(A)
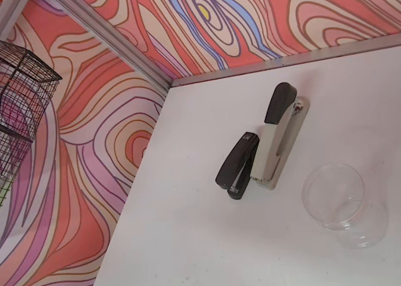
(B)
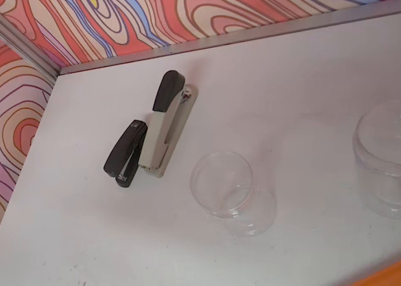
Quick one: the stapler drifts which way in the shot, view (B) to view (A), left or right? right
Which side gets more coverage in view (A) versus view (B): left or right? left
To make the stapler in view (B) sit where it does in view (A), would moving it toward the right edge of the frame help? yes
